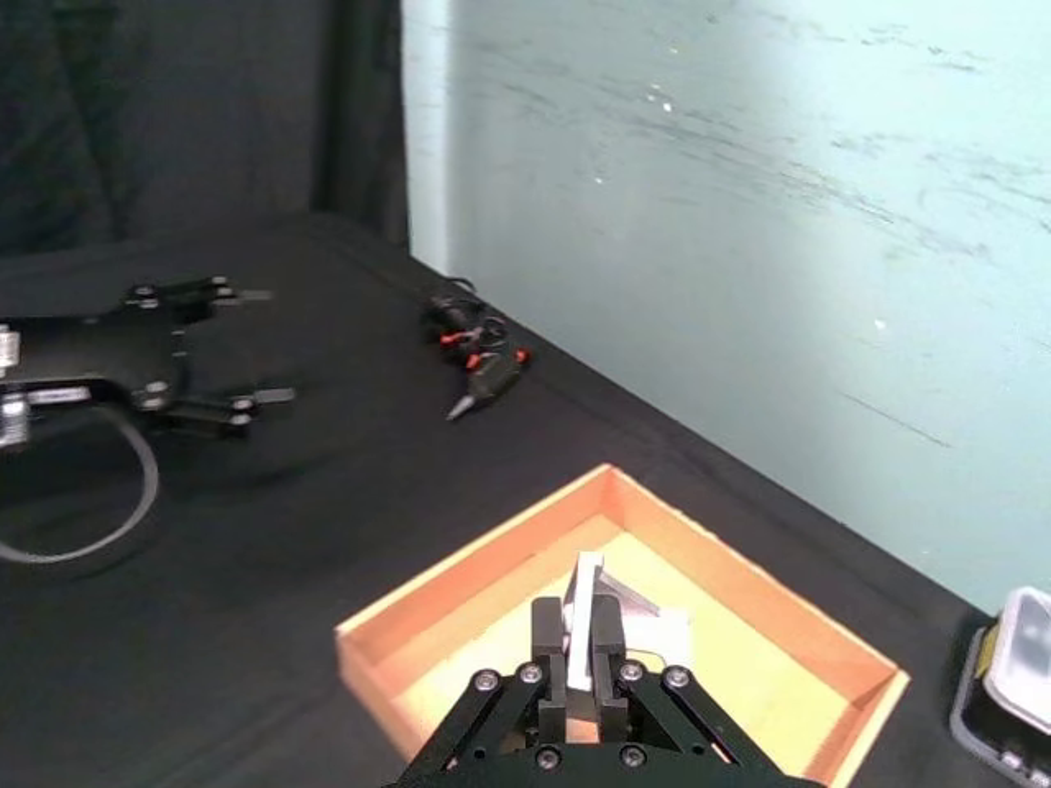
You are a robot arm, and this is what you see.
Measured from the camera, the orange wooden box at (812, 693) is 349 millimetres away.
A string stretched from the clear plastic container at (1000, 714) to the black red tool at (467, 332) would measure 423 millimetres.
